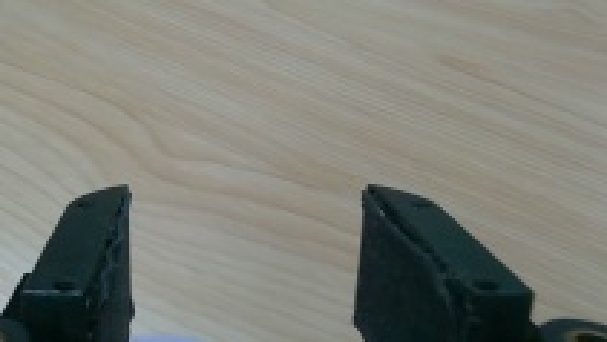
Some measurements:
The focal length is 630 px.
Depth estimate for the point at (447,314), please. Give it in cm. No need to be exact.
8 cm
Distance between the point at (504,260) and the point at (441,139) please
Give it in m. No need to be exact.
0.06 m
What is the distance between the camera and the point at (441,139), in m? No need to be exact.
0.25 m
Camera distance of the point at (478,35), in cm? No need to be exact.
30 cm
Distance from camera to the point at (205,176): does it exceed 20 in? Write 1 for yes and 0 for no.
0
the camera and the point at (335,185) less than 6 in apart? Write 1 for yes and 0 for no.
0
